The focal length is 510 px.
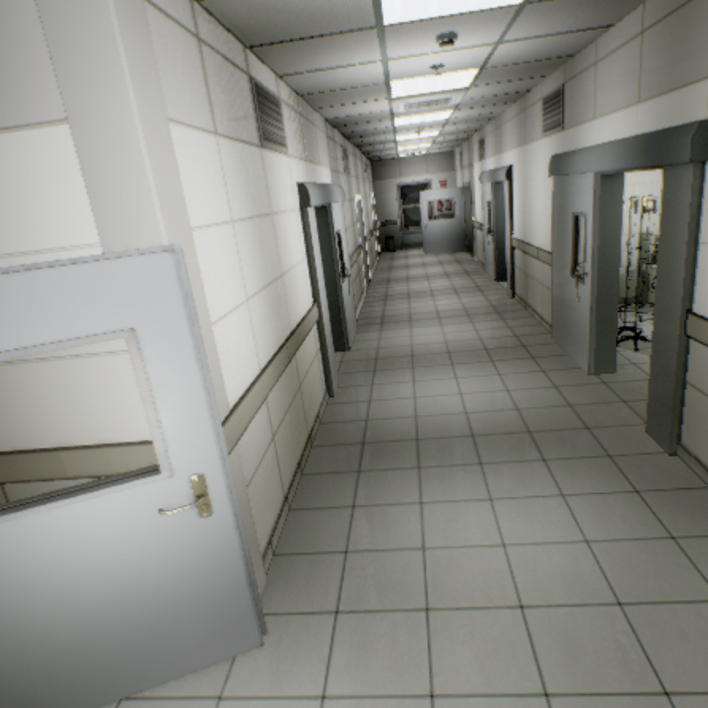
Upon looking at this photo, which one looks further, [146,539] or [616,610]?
[616,610]

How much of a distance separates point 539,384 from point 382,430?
1.90 m

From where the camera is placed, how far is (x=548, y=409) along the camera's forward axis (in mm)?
4893

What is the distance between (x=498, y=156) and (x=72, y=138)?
31.0 feet

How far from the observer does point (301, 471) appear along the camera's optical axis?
4277 millimetres

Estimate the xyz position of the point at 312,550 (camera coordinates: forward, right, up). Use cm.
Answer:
(332, -27, -130)

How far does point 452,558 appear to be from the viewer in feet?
10.1

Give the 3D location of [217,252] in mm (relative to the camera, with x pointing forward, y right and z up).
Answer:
(2890, -768, 568)

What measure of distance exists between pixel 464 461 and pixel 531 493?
0.65 metres

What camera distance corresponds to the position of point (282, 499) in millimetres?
3716

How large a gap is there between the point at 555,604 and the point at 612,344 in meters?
3.58

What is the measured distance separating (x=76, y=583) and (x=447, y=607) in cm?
184

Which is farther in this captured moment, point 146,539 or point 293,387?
point 293,387

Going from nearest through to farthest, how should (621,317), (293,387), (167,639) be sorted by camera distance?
1. (167,639)
2. (293,387)
3. (621,317)

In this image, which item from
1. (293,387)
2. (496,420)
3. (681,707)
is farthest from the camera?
(496,420)

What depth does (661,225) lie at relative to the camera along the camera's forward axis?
3722mm

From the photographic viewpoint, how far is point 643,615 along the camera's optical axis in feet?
8.28

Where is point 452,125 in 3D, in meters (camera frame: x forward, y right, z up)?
(10.39, 2.01, 4.62)

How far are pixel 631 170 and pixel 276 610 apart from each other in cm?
431

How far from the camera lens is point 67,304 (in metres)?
1.94

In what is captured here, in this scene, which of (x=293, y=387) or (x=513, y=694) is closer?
(x=513, y=694)

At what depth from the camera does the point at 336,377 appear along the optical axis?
6127 mm

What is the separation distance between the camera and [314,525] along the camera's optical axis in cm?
358
